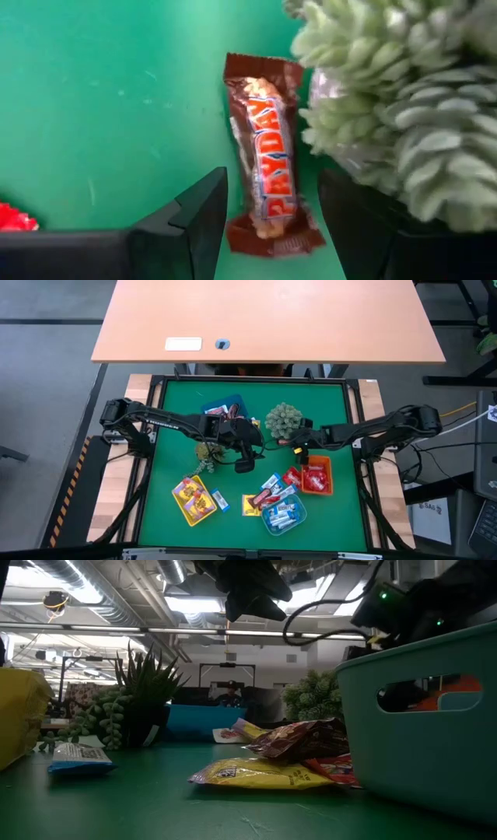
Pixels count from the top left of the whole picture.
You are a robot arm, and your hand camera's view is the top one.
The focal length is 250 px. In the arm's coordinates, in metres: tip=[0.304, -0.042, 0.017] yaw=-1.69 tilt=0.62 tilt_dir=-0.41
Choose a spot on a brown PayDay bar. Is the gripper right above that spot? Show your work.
Brown PayDay bar: at (268, 156)
Where the gripper would land: (269, 183)
Error right in the picture: about 0.000 m
Error up in the picture: about 0.012 m
Picture right, in the arm's axes = (cos(yaw), sin(yaw)) = (cos(-1.69), sin(-1.69)) = (-0.119, -0.993)
Picture up, in the arm's axes = (-sin(yaw), cos(yaw)) = (0.993, -0.119)
Move = error right * picture right + error up * picture up = 0.000 * (-0.119, -0.993) + 0.012 * (0.993, -0.119) = (0.012, -0.001) m
New position = tip + move = (0.304, -0.042) + (0.012, -0.001) = (0.316, -0.043) m
Distance to move = sqrt(0.012^2 + (-0.001)^2) = 0.012 m
Lined up (within 0.02 m)? 0.012 < 0.02, so yes
